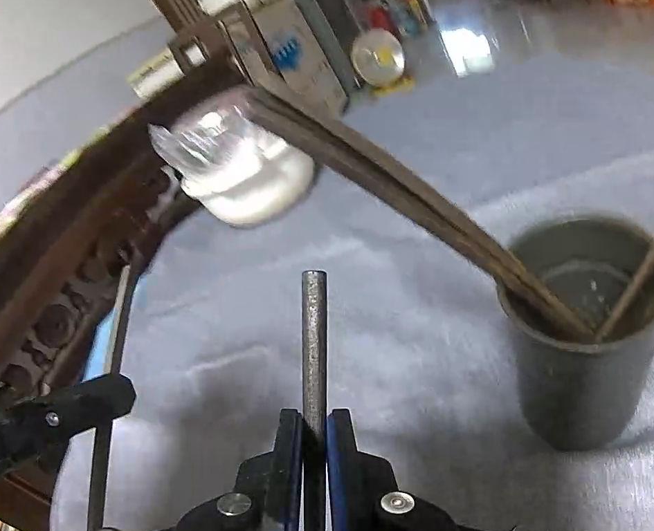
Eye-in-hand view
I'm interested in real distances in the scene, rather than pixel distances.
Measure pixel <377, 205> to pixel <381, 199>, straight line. around 0.30 metres
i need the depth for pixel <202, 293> around 0.47 metres
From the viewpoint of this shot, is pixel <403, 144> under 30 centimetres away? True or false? false
